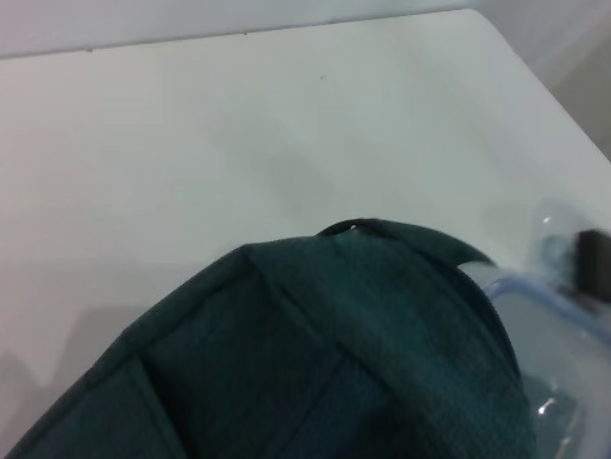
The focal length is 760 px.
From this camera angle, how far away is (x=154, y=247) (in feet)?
1.289

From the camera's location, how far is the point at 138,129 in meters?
0.432

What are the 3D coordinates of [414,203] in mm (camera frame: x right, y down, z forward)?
(77, -19, 539)

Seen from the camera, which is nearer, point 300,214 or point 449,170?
point 300,214

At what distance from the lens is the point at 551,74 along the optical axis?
4.240 ft

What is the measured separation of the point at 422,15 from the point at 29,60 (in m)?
0.399

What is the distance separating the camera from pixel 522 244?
58.8 cm

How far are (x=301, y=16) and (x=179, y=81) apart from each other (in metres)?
0.136

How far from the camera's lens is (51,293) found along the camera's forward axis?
0.348 m

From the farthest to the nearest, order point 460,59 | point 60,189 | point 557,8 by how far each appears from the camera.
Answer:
1. point 557,8
2. point 460,59
3. point 60,189

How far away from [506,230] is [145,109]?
295 millimetres

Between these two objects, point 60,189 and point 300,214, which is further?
point 300,214

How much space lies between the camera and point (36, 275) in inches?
13.70

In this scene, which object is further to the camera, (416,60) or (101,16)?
(416,60)

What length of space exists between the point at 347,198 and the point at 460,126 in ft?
0.581

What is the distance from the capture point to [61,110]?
0.409m

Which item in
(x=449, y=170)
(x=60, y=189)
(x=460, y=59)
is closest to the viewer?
(x=60, y=189)

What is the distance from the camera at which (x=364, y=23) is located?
63.4 centimetres

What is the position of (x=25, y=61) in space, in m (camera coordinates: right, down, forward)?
(-0.149, -0.089, 0.413)

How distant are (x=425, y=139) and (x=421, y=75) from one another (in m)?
0.079

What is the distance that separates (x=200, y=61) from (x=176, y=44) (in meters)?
0.018

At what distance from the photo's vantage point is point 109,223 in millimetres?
386

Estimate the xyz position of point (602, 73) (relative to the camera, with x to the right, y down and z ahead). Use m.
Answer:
(0.520, -0.274, 1.318)
